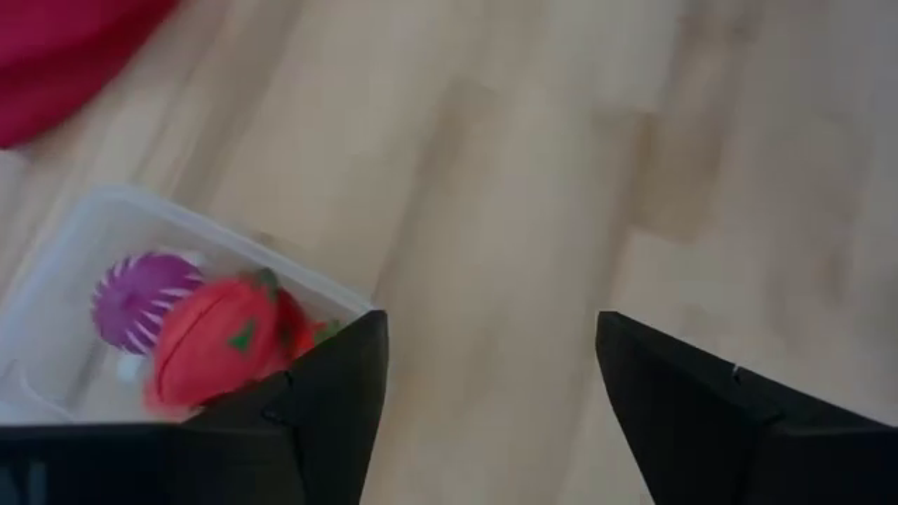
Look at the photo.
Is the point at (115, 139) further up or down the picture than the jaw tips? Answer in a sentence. The point at (115, 139) is further up in the picture.
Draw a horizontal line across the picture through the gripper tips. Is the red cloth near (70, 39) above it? Yes.
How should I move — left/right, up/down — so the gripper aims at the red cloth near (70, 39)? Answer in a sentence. Getting the TCP in line with the red cloth near (70, 39) takes 230 mm to the left and 84 mm up.
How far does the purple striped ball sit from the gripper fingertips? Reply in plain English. Distance from the fingertips to the purple striped ball: 204 mm.
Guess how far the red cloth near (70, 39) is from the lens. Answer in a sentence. The red cloth near (70, 39) is at a depth of 258 mm.
